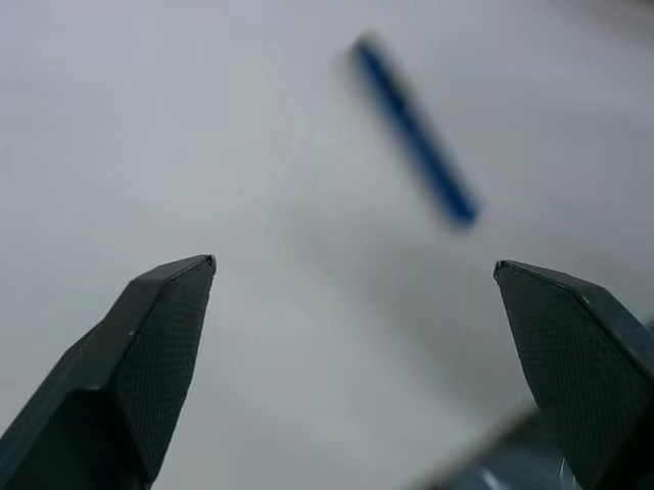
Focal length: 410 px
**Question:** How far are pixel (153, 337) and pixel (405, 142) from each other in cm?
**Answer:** 17.7 centimetres.

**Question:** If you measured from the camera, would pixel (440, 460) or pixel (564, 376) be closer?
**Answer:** Pixel (564, 376).

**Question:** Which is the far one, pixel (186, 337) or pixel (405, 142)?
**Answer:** Pixel (405, 142).

